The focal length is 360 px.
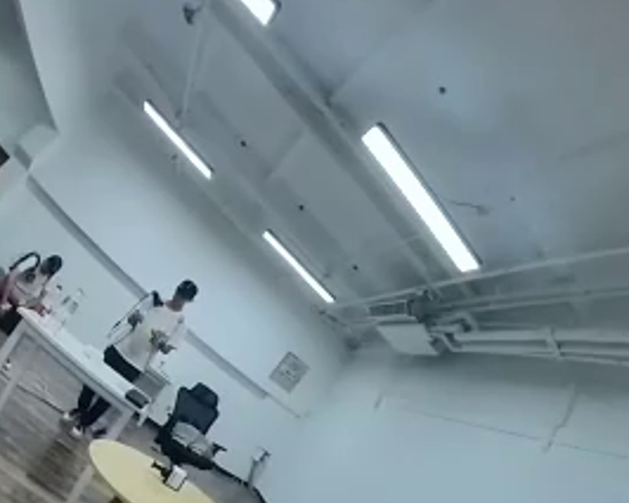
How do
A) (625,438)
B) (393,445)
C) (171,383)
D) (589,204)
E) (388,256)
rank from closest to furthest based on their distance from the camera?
1. (625,438)
2. (589,204)
3. (393,445)
4. (388,256)
5. (171,383)

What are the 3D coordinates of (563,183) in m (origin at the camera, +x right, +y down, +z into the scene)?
(2.014, -0.737, 2.670)

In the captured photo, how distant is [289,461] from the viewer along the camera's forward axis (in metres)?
5.35

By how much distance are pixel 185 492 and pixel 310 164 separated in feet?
13.06

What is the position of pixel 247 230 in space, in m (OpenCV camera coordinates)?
(-1.093, -0.356, 6.409)

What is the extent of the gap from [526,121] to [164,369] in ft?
19.23

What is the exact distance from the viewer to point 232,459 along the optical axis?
566.9cm

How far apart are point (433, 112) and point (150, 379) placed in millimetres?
5211

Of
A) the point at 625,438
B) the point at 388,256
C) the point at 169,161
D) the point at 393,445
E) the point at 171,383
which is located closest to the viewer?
the point at 625,438

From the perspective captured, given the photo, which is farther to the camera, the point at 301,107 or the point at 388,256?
the point at 388,256

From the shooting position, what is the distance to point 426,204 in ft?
8.72

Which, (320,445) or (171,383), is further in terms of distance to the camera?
(171,383)

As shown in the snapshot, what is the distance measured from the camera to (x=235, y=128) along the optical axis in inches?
210.82

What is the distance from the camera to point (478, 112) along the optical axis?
2.92 m

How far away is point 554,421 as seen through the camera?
2.32 m

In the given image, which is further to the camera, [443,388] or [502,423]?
[443,388]

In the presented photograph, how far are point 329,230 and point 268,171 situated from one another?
1183mm

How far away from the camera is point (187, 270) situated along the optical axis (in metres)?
6.28

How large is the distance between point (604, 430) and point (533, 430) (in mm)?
672

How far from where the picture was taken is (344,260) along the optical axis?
560.4 cm

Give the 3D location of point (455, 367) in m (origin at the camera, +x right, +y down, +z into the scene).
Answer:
(1.679, 1.379, 4.023)

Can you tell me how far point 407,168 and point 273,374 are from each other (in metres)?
4.80

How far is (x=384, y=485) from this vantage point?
3.31 metres
